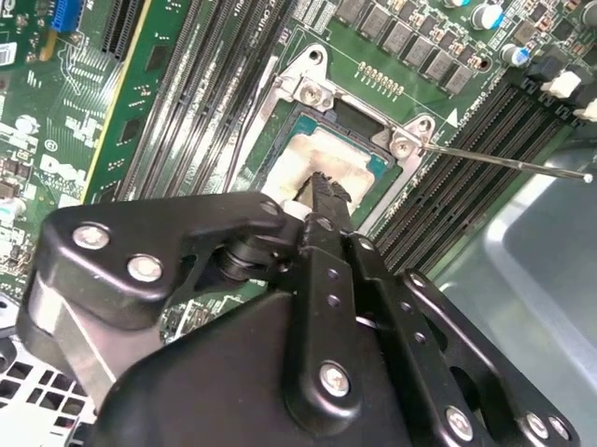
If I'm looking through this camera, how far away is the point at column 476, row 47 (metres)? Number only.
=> 0.146
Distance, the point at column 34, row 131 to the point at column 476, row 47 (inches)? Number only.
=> 7.3
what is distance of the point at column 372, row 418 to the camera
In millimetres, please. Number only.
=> 66
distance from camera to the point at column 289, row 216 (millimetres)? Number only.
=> 125
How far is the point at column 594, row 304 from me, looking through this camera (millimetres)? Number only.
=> 134
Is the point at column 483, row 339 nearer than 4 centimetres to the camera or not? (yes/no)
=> No.
